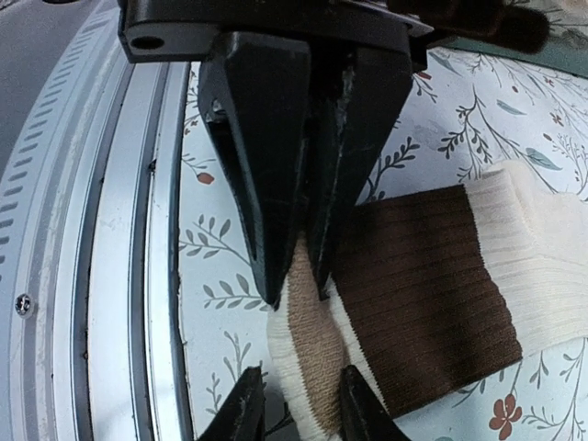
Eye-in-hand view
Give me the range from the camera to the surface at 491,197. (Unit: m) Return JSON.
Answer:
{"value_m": 0.128}
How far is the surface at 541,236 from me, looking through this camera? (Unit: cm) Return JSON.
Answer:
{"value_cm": 12.6}
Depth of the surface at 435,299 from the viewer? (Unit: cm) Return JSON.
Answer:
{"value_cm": 11.0}
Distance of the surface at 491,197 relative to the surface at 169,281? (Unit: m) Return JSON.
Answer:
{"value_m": 0.147}
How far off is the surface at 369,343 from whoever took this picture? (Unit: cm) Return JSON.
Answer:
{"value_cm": 10.3}
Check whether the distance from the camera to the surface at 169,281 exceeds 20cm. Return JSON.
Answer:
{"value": false}
